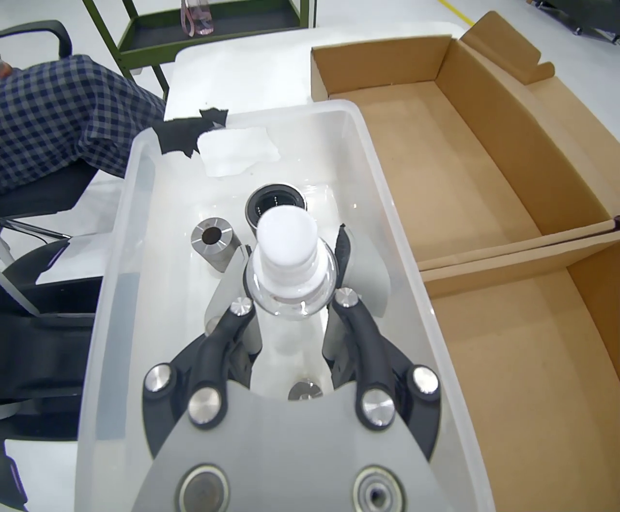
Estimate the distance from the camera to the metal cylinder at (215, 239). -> 8.6 in.
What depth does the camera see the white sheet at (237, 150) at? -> 8.8 in.
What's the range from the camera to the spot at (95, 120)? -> 16.3 in.
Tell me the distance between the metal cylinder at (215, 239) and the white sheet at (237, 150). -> 3.5 in.
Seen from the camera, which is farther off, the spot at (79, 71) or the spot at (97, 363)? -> The spot at (79, 71).
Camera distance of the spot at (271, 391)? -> 7.8 in.
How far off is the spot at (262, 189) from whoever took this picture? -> 8.0 in.
